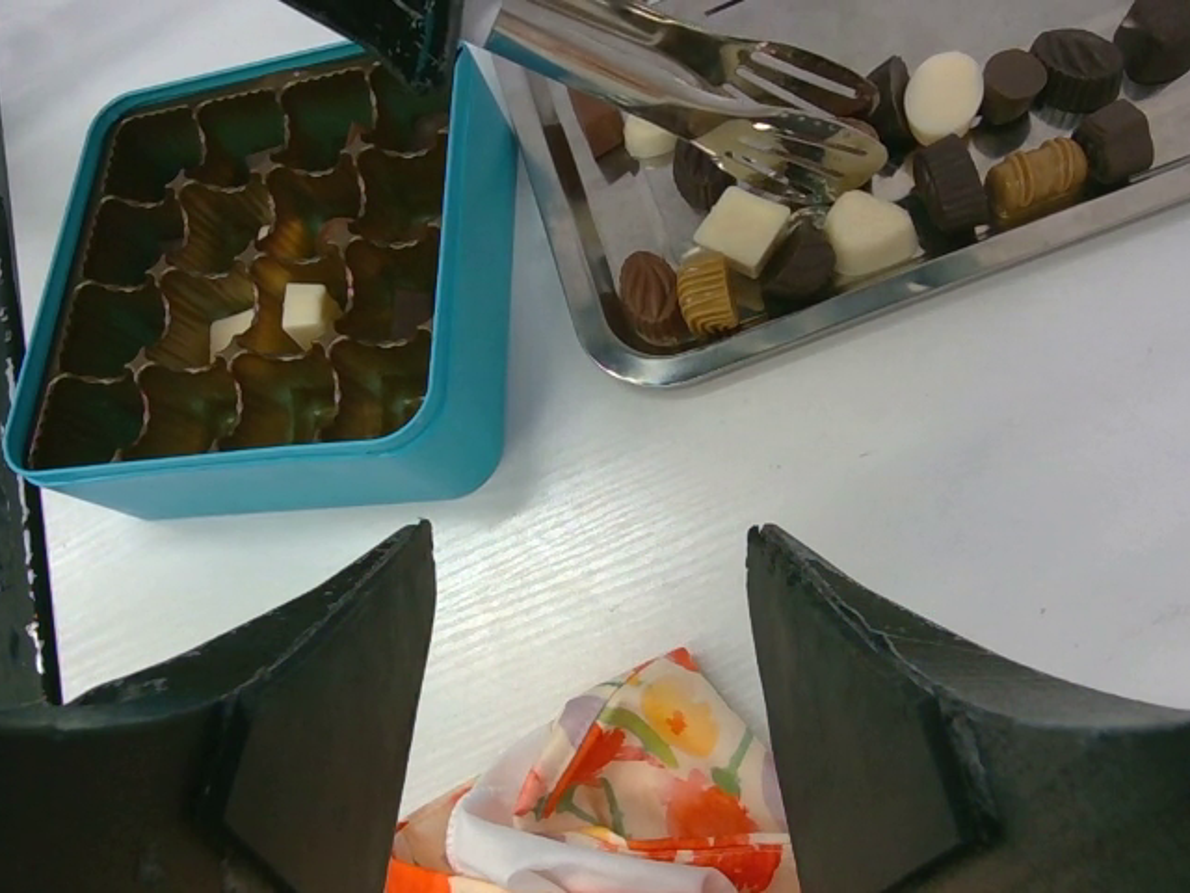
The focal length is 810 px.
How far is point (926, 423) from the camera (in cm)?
27.8
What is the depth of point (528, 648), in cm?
28.8
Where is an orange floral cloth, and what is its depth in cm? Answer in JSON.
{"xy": [625, 804], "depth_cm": 25.3}
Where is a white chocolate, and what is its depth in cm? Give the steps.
Location: (943, 101)
Edge pixels: (906, 98), (982, 98)
Size in the image = 982 - 906 = 76 px
Actual size ~ 2.7 cm
Depth = focal length * actual size / size in the image = 810 * 2.7 / 76 = 28.8 cm
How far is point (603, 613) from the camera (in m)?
0.28
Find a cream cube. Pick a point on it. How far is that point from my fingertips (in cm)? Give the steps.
Where the fingertips would meet: pixel (588, 540), depth ~ 15.0 cm
Cream cube: pixel (871, 233), depth ~ 28.9 cm
Ahead = object depth - fingertip depth = 28.9 - 15.0 = 13.9 cm
Right of the fingertips ~ 10.1 cm
Down from the fingertips ~ -9.5 cm
Total distance = sqrt(ahead**2 + right**2 + down**2) = sqrt(13.9**2 + 10.1**2 + (-9.5)**2) = 19.6 cm
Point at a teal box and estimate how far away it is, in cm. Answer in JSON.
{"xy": [434, 460], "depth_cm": 28.0}
